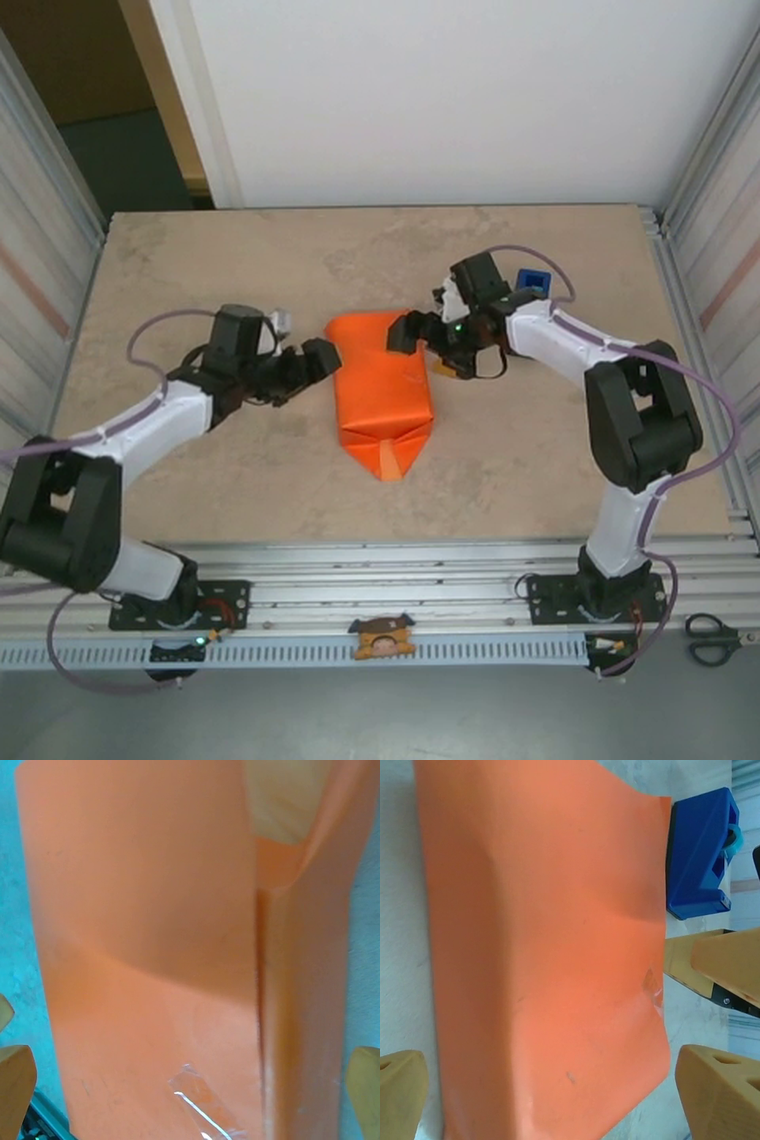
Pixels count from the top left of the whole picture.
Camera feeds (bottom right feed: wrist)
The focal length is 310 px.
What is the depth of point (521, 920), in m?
0.130
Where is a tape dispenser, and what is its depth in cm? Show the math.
Location: (699, 856)
Endpoints: (704, 793), (704, 914)
Apparent span = 914 − 793 = 121 px
Real span ≈ 15.3 cm
Depth = focal length × real span ÷ apparent span = 310 × 15.3 ÷ 121 = 39.2 cm
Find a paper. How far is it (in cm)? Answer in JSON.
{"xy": [541, 958], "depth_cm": 13.8}
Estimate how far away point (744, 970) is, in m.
0.139
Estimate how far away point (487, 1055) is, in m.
0.136
